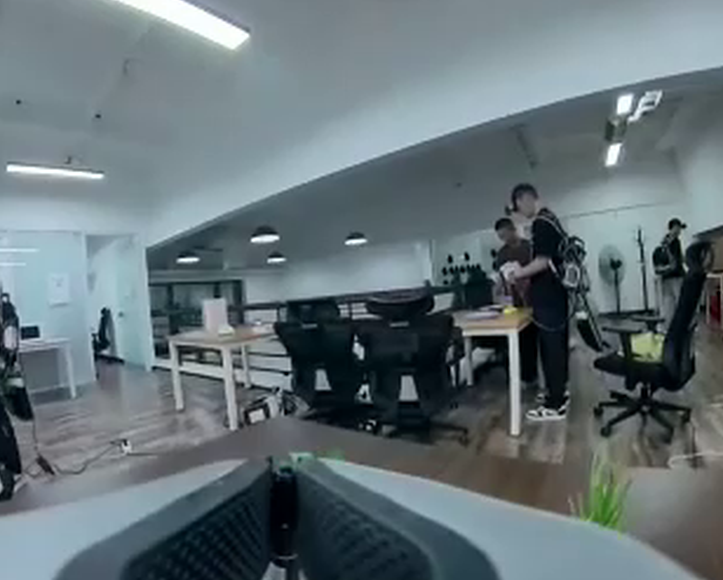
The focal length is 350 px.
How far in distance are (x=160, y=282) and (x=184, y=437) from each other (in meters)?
3.30

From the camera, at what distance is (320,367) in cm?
225.5

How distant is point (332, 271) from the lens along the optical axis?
18.832ft

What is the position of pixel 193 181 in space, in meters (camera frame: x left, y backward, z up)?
(2.395, -4.619, 1.600)

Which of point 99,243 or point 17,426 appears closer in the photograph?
point 17,426

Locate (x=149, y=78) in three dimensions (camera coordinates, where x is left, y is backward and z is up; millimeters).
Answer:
(2373, -3262, 2520)

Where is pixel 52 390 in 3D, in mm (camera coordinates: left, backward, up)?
(4189, -3628, -1462)

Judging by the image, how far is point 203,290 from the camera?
5080 mm

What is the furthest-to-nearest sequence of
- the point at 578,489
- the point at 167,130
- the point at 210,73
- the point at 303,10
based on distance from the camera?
the point at 167,130 → the point at 210,73 → the point at 303,10 → the point at 578,489

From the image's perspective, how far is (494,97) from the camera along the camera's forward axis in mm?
2467

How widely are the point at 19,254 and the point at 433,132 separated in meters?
5.56

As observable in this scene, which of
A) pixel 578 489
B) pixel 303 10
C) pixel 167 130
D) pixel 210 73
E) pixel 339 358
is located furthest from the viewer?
pixel 167 130

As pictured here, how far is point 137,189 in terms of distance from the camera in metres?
5.13

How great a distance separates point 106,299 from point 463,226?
585.8 centimetres

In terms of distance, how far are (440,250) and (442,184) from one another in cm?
100.8

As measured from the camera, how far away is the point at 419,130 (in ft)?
9.24

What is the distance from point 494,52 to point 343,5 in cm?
147.0

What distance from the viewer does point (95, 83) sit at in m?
3.02

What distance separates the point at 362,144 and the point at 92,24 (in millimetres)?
2863

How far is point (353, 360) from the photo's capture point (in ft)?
7.59

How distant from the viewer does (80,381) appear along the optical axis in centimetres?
417.6

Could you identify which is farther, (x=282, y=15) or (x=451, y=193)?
(x=451, y=193)

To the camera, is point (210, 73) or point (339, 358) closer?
point (339, 358)
